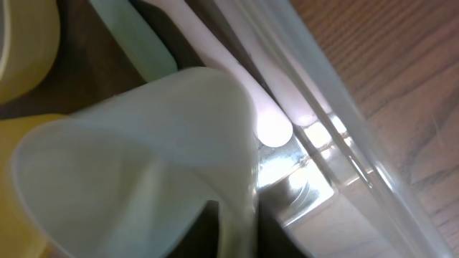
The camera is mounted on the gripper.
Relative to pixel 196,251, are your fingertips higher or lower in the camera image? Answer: Higher.
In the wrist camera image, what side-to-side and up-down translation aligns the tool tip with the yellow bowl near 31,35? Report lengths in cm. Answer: 9.3 centimetres to the left and 6.4 centimetres up.
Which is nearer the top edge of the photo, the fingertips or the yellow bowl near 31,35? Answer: The yellow bowl near 31,35.
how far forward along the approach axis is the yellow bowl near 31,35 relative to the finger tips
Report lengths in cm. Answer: 4.6 centimetres.
